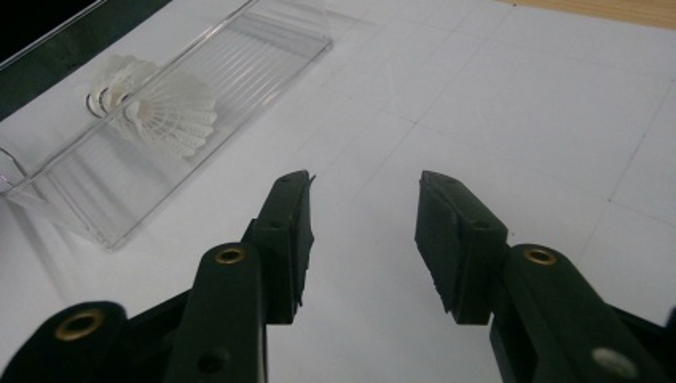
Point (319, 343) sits 17.8 centimetres from the camera.
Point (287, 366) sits 17.6 centimetres from the camera.
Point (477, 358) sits 15.9 centimetres from the camera.
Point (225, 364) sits 4.9 centimetres from the camera.
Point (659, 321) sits 15.1 centimetres from the camera.
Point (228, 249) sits 7.5 centimetres from the camera.
